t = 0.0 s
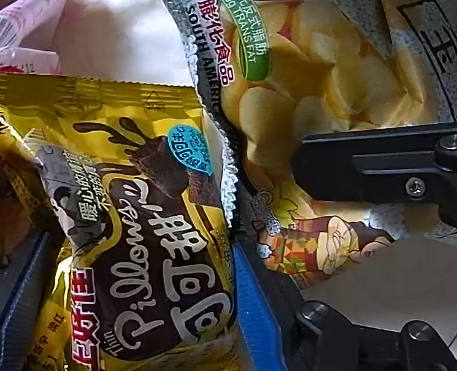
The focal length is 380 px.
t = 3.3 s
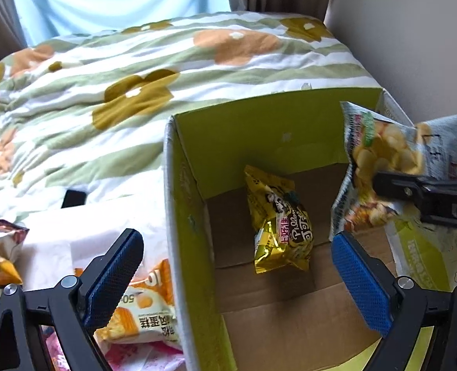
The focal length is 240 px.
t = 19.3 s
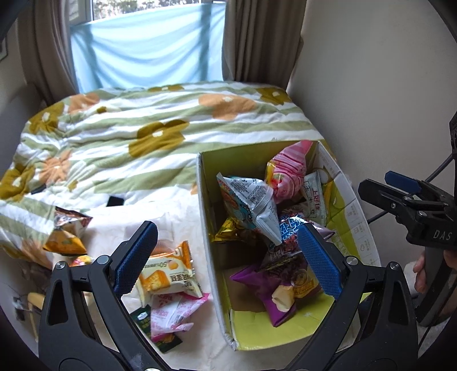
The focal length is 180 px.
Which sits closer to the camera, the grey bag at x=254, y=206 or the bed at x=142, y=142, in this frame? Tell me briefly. Should be the grey bag.
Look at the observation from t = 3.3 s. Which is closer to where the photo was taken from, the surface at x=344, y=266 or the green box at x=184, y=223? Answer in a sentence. That would be the surface at x=344, y=266.
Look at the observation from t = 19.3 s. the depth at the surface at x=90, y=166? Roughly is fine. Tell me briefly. Looks like 0.61 m.
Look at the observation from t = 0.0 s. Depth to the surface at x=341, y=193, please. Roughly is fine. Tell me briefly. Approximately 0.10 m.
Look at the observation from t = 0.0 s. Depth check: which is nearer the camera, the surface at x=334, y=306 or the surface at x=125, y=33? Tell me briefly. Should be the surface at x=334, y=306.
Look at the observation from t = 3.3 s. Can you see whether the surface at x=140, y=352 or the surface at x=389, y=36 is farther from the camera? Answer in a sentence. The surface at x=389, y=36 is the farther one.
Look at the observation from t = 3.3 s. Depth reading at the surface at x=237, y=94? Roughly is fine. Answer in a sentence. Its depth is about 0.66 m.
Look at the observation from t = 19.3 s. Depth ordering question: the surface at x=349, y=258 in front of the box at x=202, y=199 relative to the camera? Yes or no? yes
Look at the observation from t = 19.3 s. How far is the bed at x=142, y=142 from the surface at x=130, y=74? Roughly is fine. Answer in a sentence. That's roughly 0.88 m.
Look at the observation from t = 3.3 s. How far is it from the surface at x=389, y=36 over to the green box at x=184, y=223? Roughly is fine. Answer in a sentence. They're about 1.01 m apart.
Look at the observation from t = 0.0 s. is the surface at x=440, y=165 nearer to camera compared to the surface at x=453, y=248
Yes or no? yes
